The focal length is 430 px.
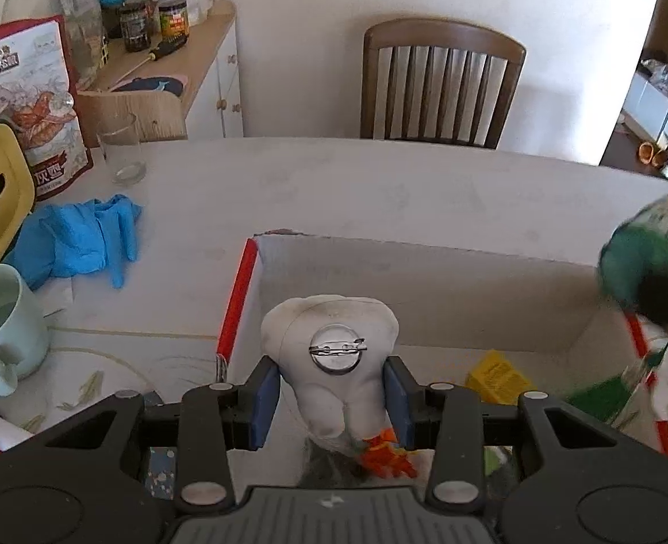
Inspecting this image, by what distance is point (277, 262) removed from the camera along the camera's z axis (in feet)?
0.94

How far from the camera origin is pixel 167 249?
0.39 metres

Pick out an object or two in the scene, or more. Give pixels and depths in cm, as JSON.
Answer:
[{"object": "white tooth plush", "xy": [329, 358], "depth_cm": 12.3}, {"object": "cardboard box", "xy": [421, 283], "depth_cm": 29.8}]

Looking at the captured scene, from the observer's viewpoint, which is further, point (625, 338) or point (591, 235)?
point (591, 235)

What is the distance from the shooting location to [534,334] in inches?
12.98

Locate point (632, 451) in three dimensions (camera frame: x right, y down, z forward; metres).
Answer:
(0.056, 0.034, 0.061)

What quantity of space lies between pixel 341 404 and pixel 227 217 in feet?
1.08

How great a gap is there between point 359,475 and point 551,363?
0.19 m

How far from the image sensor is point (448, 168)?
0.51m

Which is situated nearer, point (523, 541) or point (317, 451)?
point (523, 541)

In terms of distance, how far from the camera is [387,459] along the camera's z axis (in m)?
0.26

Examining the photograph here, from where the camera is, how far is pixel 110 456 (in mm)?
65

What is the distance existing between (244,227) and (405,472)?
0.892 ft

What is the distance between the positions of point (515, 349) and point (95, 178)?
1.593 ft

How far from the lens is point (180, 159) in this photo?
0.48 meters

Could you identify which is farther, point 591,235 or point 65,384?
point 591,235

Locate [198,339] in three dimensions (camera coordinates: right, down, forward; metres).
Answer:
(-0.108, 0.054, 0.329)

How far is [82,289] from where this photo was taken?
1.132 feet
